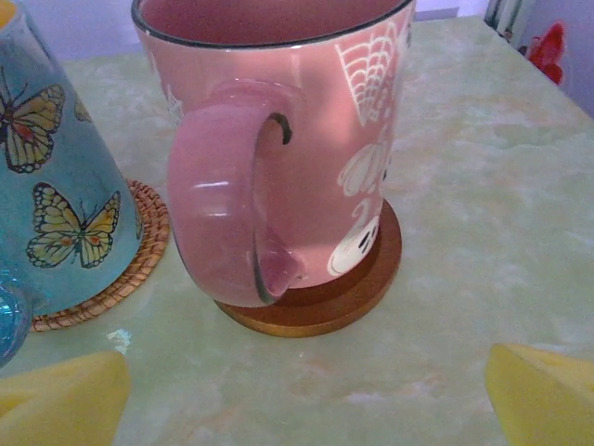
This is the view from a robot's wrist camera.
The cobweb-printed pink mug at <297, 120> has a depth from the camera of 9.6 centimeters.
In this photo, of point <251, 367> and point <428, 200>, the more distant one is point <428, 200>.
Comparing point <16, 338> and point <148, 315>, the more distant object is point <148, 315>.
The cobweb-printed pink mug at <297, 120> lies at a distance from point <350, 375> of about 11.3 centimeters.
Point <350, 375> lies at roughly 15.6 centimeters from the camera.
